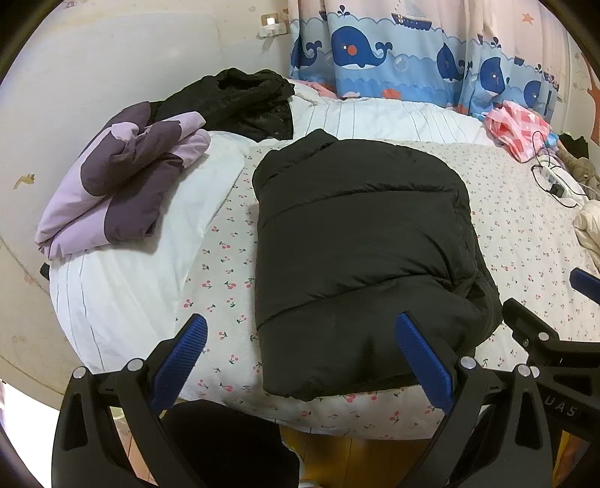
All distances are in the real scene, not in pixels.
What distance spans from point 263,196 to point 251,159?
13.86 inches

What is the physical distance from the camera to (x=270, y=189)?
29.6 centimetres

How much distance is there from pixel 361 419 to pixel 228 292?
24.0 centimetres

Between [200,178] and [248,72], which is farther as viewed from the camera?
[248,72]

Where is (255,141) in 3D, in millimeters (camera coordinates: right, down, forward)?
(-145, -351, 675)

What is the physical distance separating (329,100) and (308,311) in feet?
3.328

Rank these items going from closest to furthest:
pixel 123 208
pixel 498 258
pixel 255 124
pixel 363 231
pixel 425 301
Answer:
1. pixel 425 301
2. pixel 363 231
3. pixel 123 208
4. pixel 498 258
5. pixel 255 124

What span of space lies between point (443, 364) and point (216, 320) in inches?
10.73

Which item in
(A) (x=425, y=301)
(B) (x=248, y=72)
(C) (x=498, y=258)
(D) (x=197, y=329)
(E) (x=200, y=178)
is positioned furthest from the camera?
(B) (x=248, y=72)

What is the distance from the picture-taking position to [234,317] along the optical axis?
11.09 inches

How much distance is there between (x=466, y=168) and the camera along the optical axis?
0.503 m

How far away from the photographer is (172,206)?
1.130 ft

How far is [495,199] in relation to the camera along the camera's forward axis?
0.409 metres

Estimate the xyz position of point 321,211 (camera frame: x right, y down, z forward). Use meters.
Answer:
(0.020, -0.037, 0.216)

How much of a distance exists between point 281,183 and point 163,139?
206 mm

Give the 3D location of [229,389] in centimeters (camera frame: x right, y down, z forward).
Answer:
(-9.1, 17.6, 24.7)

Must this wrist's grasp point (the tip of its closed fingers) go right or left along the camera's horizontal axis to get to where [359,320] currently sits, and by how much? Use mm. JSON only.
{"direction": "right", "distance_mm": 40}

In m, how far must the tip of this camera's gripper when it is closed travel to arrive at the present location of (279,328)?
0.048

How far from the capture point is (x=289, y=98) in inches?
30.04

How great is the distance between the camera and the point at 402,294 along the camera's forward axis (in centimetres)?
15.3

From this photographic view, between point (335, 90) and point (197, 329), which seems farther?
point (335, 90)

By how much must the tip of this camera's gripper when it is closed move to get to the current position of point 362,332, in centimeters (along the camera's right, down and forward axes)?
(4.2, 1.9, 1.4)

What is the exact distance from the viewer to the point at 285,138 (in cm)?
70.7

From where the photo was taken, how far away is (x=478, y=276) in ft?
0.628

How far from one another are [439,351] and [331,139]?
327mm

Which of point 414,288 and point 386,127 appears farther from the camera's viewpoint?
point 386,127

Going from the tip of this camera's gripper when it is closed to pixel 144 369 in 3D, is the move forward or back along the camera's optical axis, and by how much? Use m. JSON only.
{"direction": "back", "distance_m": 0.071}
